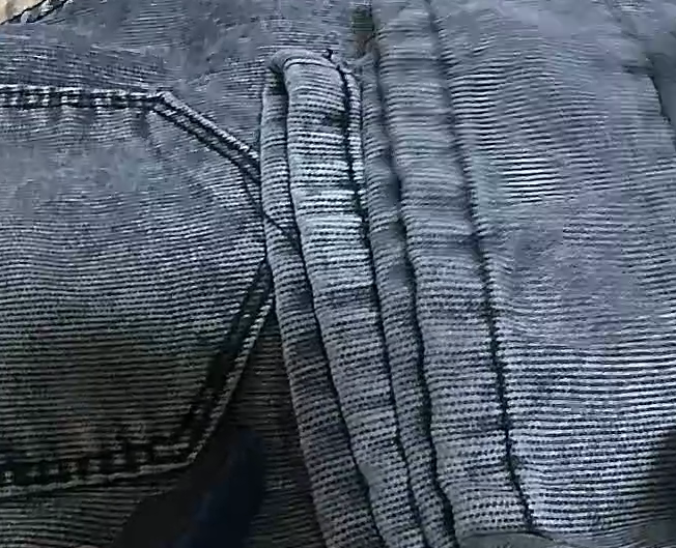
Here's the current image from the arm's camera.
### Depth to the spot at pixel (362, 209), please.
5.0 in, roughly.

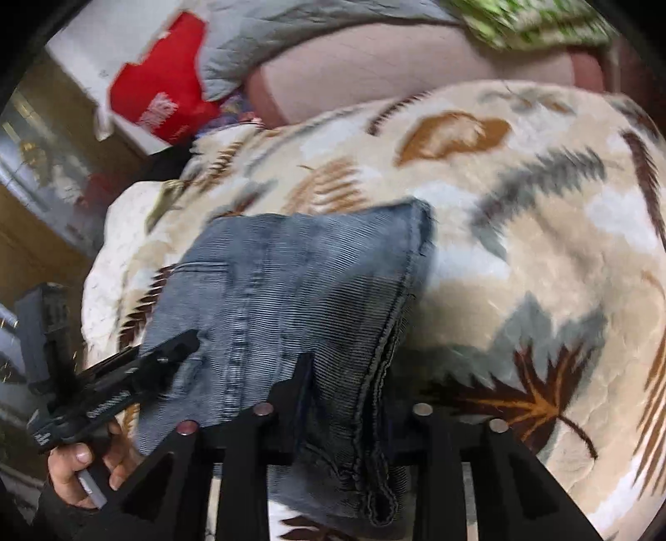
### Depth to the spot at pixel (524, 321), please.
4.7 in, roughly.

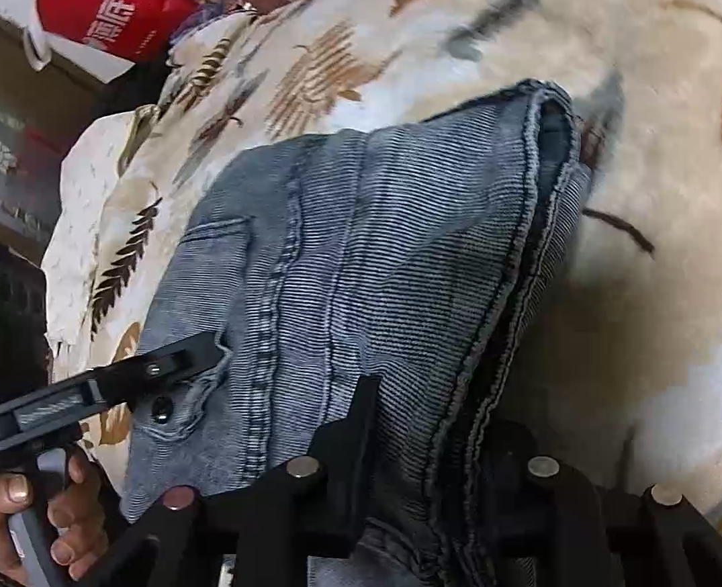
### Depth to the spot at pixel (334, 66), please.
12.1 in, roughly.

